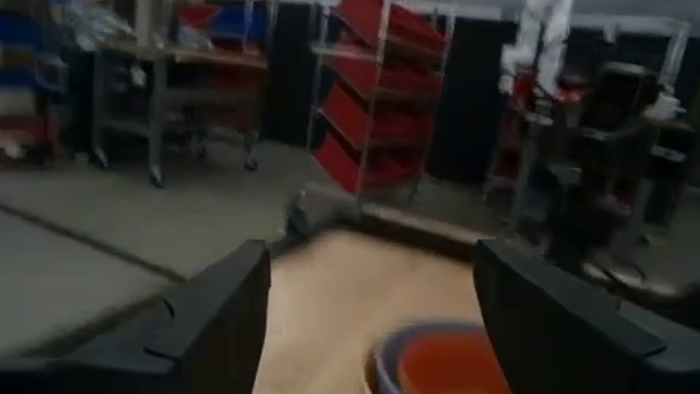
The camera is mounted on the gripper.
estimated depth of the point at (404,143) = 3.44 m
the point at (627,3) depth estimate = 4.41 m
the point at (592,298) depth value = 0.08 m
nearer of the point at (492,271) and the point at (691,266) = the point at (492,271)
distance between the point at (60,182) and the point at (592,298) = 3.54 m
